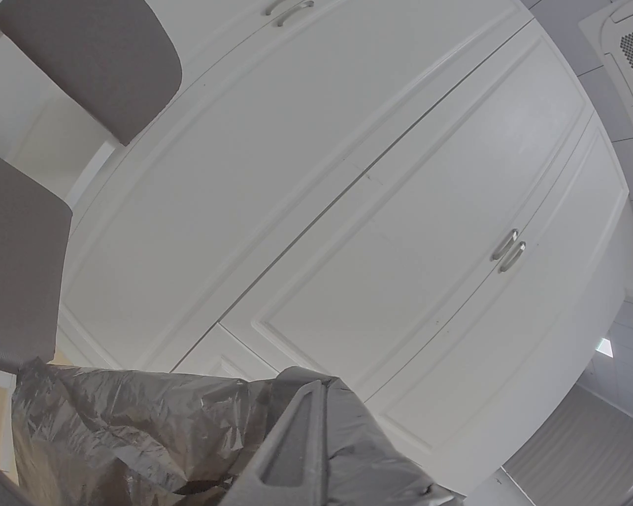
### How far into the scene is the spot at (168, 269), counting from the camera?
about 49.8 cm

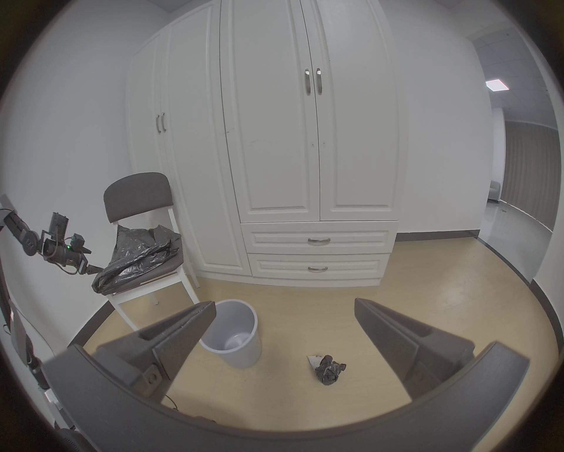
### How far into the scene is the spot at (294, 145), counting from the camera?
about 58.4 cm

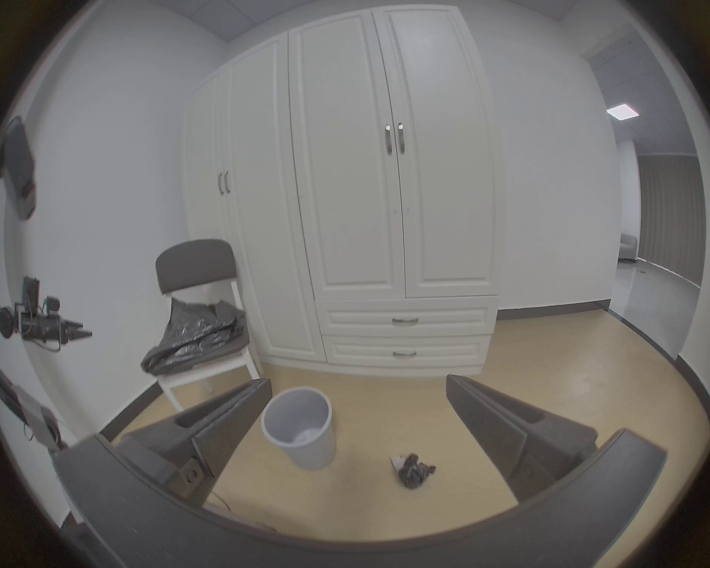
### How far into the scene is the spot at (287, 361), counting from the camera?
about 104.8 cm

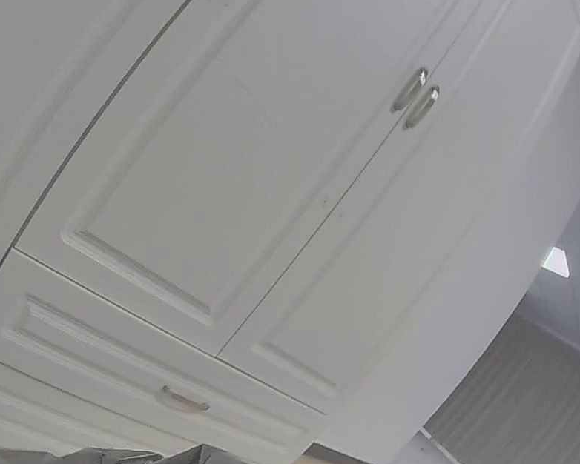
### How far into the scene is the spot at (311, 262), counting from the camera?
about 70.8 cm

